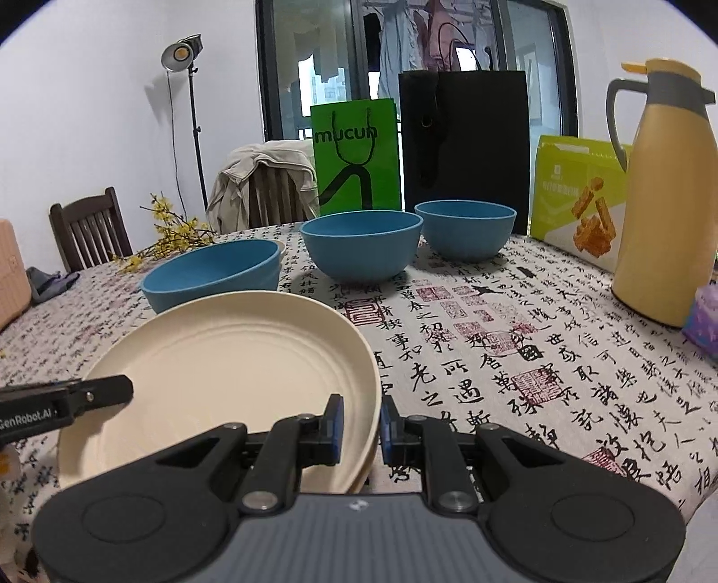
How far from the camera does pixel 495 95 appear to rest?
48.7cm

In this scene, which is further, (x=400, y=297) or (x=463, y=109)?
(x=463, y=109)

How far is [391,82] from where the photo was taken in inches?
89.46

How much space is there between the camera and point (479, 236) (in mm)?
413

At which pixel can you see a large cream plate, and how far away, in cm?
[229,359], 20.8 cm

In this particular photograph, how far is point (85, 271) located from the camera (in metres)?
0.72

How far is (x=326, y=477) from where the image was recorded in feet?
0.43

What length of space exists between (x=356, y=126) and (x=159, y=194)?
1555mm

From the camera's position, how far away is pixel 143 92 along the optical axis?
1233 millimetres

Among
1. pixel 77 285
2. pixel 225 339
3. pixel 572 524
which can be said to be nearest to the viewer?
pixel 572 524

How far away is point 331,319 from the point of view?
19.9 centimetres

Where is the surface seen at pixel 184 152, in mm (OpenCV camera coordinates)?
(-1037, -1020, 1588)

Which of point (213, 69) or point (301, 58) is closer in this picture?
point (213, 69)

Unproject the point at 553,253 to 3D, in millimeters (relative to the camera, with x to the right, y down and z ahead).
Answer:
(334, -123, 498)

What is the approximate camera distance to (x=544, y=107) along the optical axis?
207.6cm

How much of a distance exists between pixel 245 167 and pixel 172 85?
0.96 metres

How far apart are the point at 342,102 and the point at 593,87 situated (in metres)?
2.73

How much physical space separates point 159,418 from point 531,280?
432mm
